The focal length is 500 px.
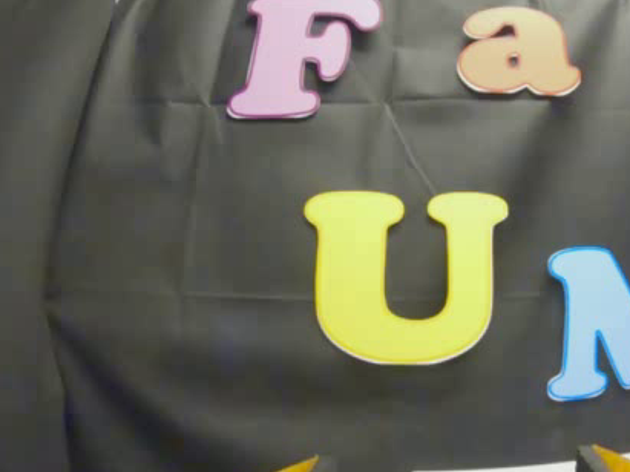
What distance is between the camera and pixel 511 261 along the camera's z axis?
2.617 ft

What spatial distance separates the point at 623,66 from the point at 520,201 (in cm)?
45.7

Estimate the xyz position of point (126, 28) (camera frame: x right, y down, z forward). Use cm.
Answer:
(-48.4, -53.9, 101.3)

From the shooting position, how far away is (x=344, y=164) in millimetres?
881

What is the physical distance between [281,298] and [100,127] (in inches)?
21.97

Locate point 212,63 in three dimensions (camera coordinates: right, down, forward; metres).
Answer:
(-0.238, -0.406, 0.974)

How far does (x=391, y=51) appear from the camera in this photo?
941 mm

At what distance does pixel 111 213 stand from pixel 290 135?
384mm

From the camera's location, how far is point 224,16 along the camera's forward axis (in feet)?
3.318

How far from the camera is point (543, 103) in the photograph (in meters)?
0.859

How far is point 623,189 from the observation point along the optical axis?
0.794m

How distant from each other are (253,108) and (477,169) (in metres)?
0.456

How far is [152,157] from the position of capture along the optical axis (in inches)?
36.21

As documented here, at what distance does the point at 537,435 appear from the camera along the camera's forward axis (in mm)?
714

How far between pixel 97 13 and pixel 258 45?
17.34 inches

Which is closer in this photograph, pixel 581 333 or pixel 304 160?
pixel 581 333

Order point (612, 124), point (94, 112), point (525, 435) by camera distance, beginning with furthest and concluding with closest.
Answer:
point (94, 112) > point (612, 124) > point (525, 435)

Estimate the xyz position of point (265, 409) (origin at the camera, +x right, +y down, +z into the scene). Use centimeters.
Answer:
(-9.7, 32.6, 77.8)

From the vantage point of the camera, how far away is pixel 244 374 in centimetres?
79.3

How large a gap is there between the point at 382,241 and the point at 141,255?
0.439m

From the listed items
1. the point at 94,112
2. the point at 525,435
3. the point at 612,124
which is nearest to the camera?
the point at 525,435

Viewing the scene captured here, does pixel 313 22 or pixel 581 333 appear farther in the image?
pixel 313 22
